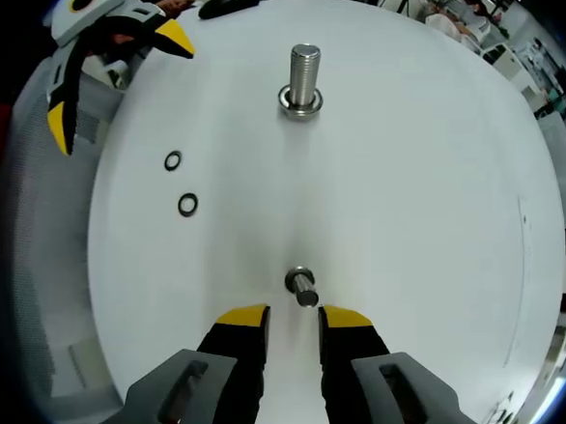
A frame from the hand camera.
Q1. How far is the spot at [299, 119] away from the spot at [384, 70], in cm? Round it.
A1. 14

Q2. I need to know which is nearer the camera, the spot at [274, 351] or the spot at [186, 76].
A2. spot at [274, 351]

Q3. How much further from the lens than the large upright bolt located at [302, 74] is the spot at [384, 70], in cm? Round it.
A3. 7

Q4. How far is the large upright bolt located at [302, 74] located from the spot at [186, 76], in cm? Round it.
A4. 15

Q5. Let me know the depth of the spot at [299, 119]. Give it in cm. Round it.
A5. 16

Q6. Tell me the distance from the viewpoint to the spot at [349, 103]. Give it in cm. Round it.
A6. 17

